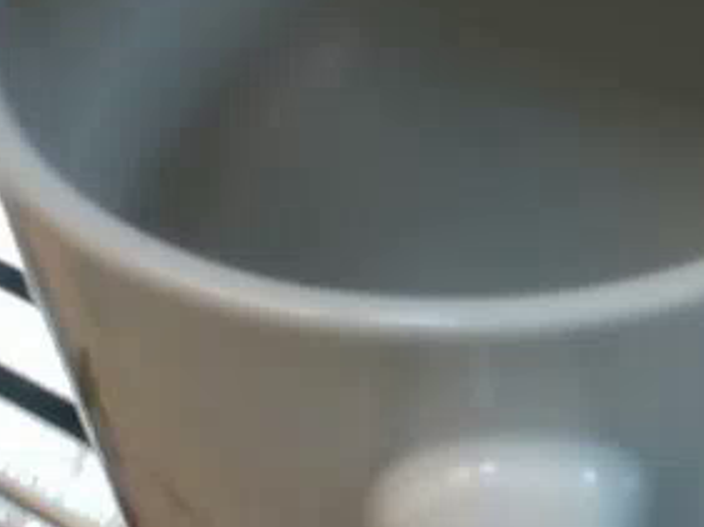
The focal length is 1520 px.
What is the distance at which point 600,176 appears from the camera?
0.174m

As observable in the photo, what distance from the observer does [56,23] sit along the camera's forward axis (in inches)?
5.56

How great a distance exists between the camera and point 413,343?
0.321 feet

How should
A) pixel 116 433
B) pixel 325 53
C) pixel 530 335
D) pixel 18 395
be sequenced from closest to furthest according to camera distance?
1. pixel 530 335
2. pixel 116 433
3. pixel 325 53
4. pixel 18 395

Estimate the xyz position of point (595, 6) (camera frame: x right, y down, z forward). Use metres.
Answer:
(0.026, -0.028, 0.167)

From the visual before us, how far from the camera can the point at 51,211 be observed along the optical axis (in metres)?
0.112

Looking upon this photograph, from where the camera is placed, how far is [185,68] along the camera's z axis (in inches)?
6.26

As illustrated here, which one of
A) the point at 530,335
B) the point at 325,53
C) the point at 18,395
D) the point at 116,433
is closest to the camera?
the point at 530,335

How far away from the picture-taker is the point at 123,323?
0.111 metres

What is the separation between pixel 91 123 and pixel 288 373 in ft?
0.171

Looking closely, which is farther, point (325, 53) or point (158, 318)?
point (325, 53)

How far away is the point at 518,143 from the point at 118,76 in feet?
0.155

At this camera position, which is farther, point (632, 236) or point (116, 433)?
point (632, 236)

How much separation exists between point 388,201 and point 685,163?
3.4 centimetres

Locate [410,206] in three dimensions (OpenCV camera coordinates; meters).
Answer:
(0.007, -0.007, 0.175)

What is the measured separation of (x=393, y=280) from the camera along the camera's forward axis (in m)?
0.176

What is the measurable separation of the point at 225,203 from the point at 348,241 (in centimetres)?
1.6

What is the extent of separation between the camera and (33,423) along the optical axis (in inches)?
8.99

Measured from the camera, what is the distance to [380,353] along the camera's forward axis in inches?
3.89

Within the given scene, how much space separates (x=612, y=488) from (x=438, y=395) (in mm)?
14

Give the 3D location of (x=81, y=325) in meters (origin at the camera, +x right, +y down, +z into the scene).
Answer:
(-0.021, 0.005, 0.119)

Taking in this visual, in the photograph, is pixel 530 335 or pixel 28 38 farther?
pixel 28 38
